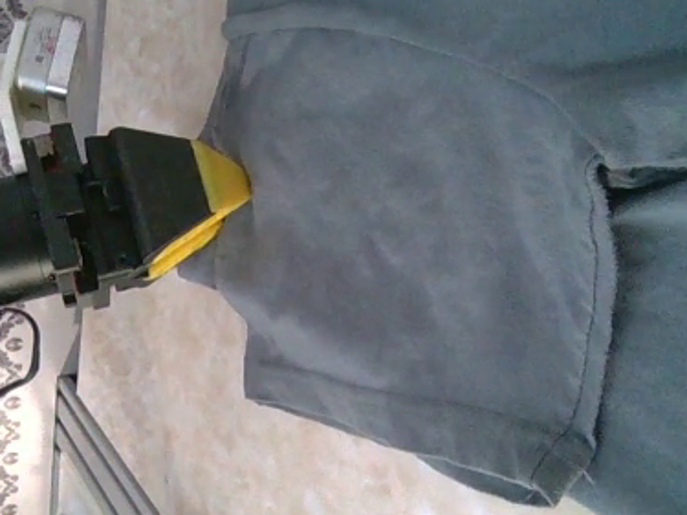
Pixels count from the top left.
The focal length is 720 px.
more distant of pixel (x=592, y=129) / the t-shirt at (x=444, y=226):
The t-shirt at (x=444, y=226)
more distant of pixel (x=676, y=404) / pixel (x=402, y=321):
Pixel (x=402, y=321)
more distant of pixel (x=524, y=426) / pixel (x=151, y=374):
Pixel (x=151, y=374)
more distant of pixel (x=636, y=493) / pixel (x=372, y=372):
Pixel (x=372, y=372)
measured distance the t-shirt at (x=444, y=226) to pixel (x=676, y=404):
10.1 cm
